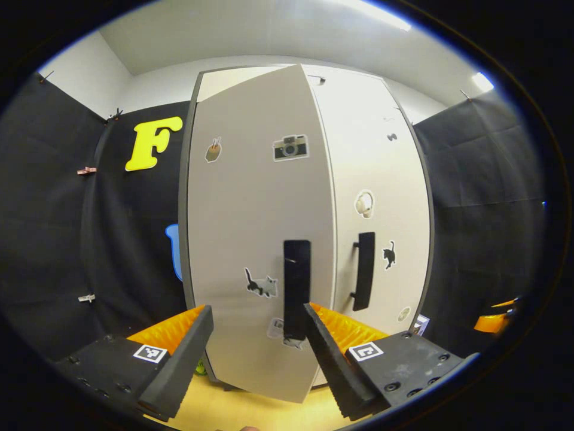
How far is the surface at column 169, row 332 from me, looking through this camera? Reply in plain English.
The range from the camera to the surface at column 169, row 332 is 3.1in.
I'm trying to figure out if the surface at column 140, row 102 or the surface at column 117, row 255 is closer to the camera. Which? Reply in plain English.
Weighing the surface at column 140, row 102 against the surface at column 117, row 255 for camera distance, the nearer is the surface at column 117, row 255.
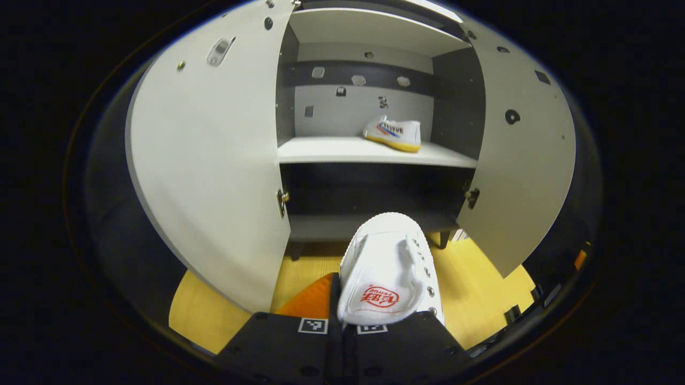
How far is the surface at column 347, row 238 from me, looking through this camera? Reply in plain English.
The range from the camera to the surface at column 347, row 238 is 15.0in.
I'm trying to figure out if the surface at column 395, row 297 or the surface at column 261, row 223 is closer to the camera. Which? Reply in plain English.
Weighing the surface at column 395, row 297 against the surface at column 261, row 223 for camera distance, the nearer is the surface at column 395, row 297.
